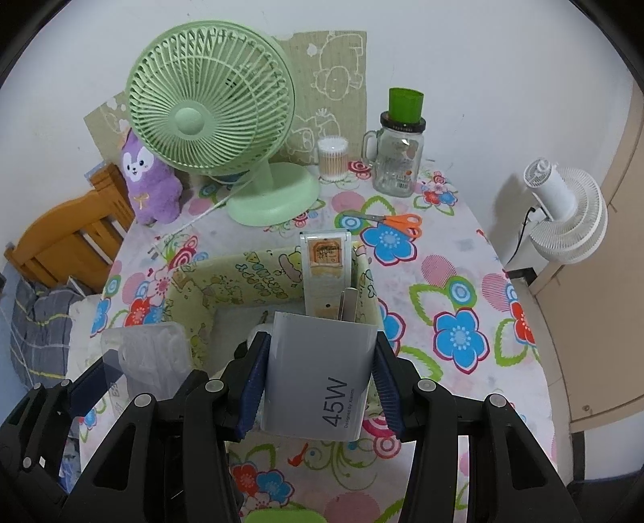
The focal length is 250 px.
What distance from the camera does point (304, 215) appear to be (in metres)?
0.39

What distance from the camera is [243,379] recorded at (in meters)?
0.08

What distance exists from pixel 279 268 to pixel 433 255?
22.2cm

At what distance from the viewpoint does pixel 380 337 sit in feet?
0.34

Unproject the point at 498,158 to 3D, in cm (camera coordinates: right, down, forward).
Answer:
(47.4, -31.2, 47.7)

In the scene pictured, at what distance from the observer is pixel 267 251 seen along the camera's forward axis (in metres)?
0.23

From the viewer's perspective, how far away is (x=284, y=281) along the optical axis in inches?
10.08

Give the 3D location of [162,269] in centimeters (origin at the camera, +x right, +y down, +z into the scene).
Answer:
(-26.5, -1.1, 35.8)

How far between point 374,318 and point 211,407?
0.14 m

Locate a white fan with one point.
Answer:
[564, 209]

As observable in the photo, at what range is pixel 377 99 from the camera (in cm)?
37.7

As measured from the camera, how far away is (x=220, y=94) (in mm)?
175

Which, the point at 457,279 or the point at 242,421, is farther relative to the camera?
the point at 457,279

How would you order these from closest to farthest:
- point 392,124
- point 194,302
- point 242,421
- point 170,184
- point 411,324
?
1. point 242,421
2. point 194,302
3. point 411,324
4. point 392,124
5. point 170,184

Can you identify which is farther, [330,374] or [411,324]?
[411,324]

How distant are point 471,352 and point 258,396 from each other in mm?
265

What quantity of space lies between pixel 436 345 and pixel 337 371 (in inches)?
8.36

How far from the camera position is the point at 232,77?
16.3 cm
